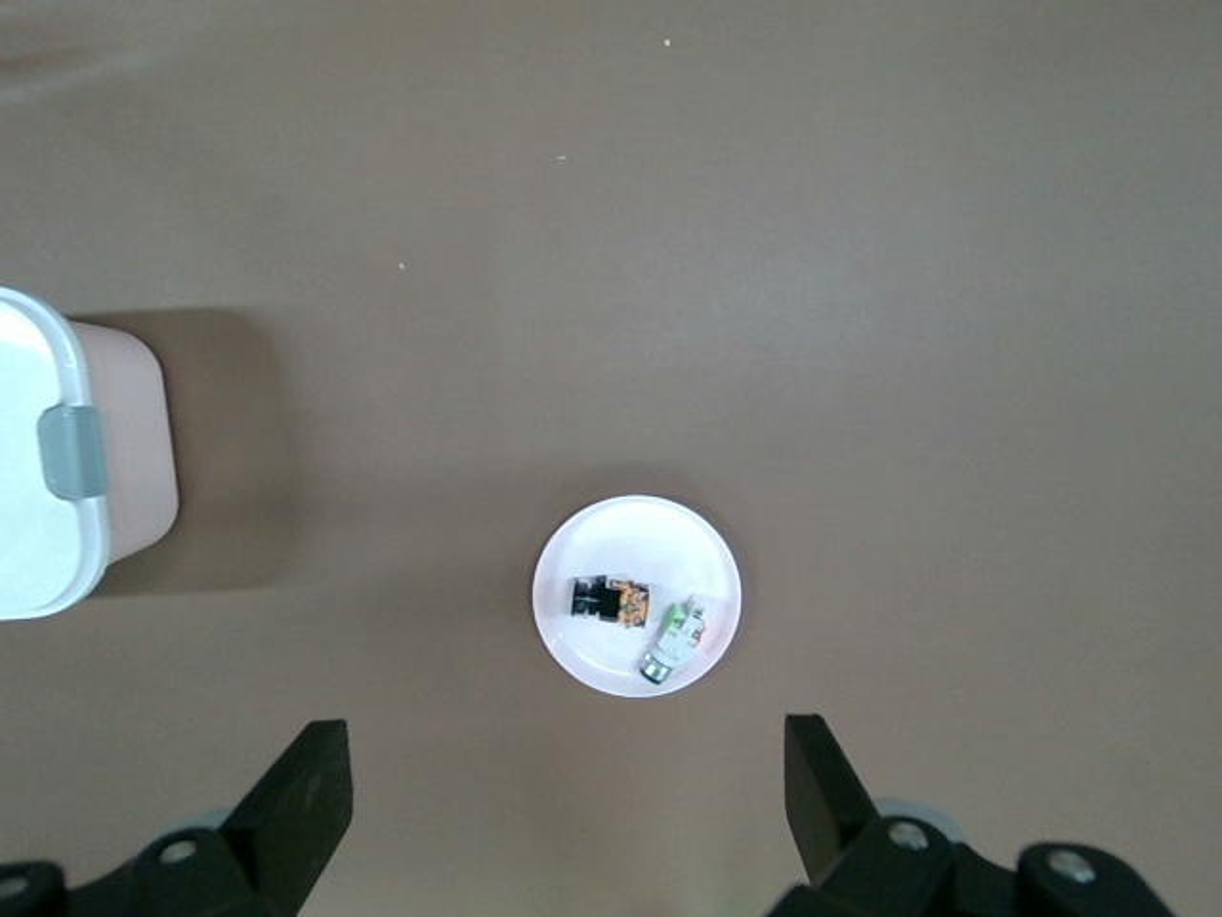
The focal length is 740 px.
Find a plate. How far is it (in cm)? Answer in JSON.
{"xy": [646, 539], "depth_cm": 66.1}
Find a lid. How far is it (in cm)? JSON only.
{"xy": [52, 467], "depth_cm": 51.2}
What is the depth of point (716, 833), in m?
0.698
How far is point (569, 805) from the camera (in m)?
0.699
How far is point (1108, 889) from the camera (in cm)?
9.1
